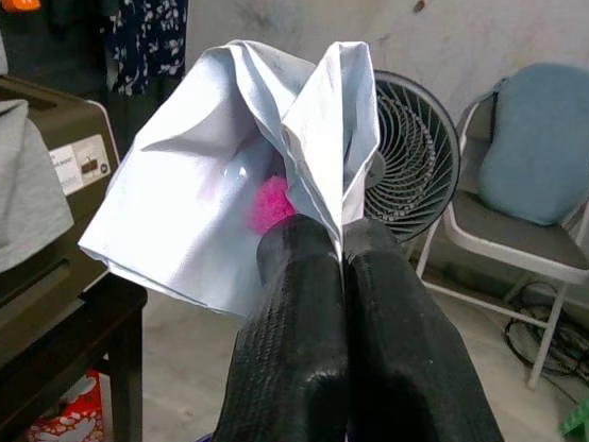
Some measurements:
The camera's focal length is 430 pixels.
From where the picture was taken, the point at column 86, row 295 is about 61.8 centimetres away.
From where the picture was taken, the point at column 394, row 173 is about 60.9 centimetres away.
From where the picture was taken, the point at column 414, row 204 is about 61.6 centimetres away.
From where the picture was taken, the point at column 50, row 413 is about 78.2 centimetres away.
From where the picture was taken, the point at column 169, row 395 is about 97.3 centimetres away.
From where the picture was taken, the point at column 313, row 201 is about 9.4 centimetres away.
